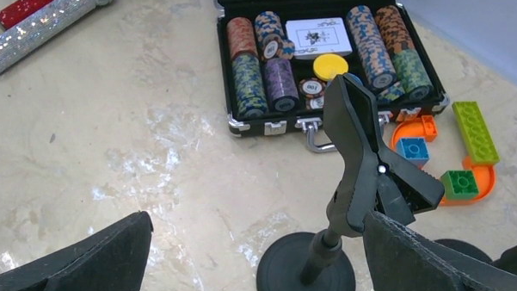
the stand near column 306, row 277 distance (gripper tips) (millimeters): 255
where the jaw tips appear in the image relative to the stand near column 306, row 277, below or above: above
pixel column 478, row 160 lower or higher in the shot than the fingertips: higher
